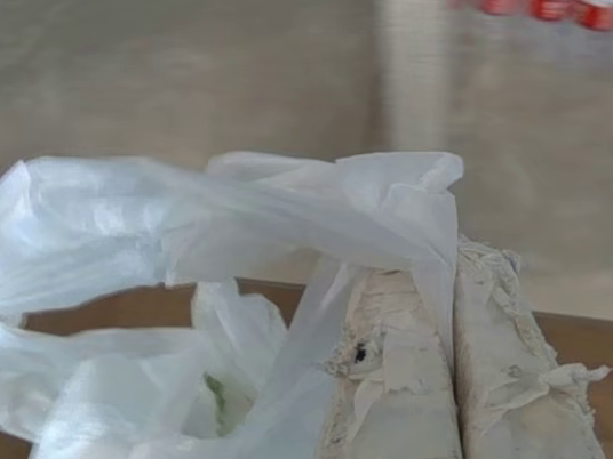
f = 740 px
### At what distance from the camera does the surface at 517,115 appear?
90.7 cm

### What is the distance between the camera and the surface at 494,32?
95.2 cm

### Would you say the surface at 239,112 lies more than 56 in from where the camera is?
No

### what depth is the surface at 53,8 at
110.7 cm

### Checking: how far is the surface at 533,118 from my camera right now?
90.2 cm

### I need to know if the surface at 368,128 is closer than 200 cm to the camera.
Yes

